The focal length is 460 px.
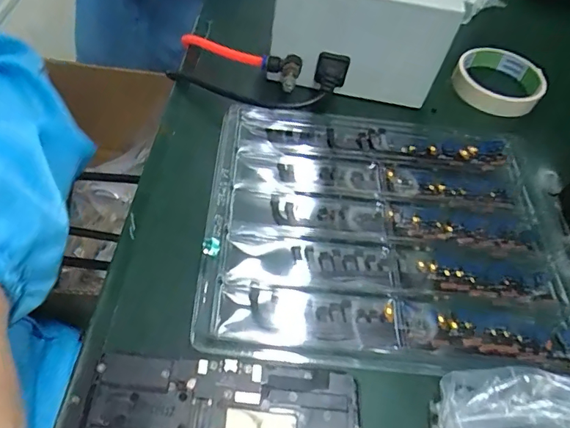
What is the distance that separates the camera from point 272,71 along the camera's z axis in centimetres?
43.7

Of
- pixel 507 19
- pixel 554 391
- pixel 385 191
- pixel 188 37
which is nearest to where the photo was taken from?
pixel 554 391

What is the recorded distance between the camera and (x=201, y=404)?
0.249 metres

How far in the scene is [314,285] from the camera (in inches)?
12.80

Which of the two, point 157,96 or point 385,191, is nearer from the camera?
point 385,191

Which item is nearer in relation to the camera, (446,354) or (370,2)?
(446,354)

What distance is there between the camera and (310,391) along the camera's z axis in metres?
0.261

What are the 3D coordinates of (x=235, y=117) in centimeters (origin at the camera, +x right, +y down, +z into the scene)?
(-4.5, -8.8, 40.9)

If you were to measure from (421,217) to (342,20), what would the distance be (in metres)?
0.178

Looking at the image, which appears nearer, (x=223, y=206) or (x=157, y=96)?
(x=223, y=206)

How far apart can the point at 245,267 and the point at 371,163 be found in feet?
0.488

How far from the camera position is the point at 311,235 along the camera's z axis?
34.8 centimetres

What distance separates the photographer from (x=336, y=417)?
253mm

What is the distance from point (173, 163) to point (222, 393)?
10.29 inches

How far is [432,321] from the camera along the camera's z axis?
0.323 m

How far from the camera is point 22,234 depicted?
0.224m

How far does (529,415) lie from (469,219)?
16.7 cm

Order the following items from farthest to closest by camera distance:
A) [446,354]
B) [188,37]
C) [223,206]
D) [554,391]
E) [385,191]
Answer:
[188,37] > [385,191] > [223,206] > [446,354] > [554,391]

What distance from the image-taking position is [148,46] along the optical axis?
82.0 cm

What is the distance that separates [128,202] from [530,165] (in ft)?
2.000

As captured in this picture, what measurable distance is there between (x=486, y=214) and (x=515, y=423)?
0.587ft

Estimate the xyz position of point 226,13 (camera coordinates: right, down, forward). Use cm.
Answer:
(-9.0, -30.5, 68.5)

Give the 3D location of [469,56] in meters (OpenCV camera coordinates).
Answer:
(0.197, -0.170, 0.503)
